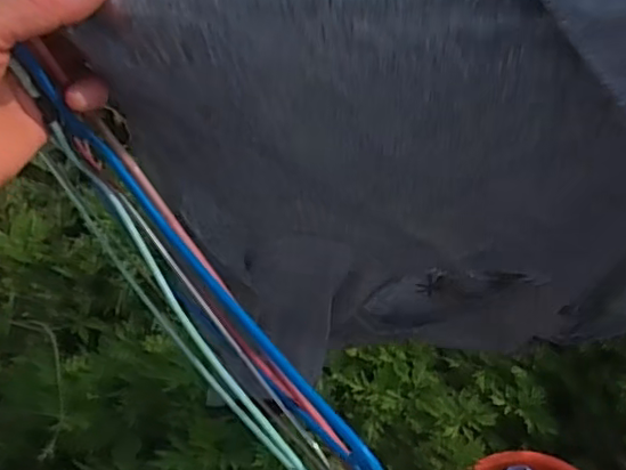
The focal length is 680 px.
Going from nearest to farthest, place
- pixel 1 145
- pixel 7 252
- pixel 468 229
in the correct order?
pixel 1 145, pixel 468 229, pixel 7 252

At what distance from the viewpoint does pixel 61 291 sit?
1082 millimetres

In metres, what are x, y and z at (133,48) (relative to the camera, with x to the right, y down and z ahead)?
(-0.080, -0.086, 0.336)

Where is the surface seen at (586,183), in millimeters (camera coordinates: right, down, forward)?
(161, -31, 379)

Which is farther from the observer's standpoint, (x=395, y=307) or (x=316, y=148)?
(x=395, y=307)

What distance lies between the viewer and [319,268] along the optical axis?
47.1 centimetres

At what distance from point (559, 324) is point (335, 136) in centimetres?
27.3

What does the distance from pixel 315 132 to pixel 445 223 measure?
109mm

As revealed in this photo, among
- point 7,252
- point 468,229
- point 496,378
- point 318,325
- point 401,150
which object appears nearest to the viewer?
point 401,150

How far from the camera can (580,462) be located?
124.8cm

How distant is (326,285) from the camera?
1.578 ft

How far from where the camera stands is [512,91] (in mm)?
342

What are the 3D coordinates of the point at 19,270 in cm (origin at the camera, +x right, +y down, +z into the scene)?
(-43.6, 5.7, 111.9)

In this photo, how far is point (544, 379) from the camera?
1.196m

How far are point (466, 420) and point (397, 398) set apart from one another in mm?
126

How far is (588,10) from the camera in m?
0.305

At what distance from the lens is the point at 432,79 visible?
340 mm

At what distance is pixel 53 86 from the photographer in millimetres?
348

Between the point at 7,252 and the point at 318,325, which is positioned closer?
the point at 318,325

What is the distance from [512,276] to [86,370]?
2.361ft

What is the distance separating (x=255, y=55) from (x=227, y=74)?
0.73 inches

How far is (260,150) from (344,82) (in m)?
0.067

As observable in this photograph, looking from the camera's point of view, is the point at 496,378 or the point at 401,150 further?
the point at 496,378
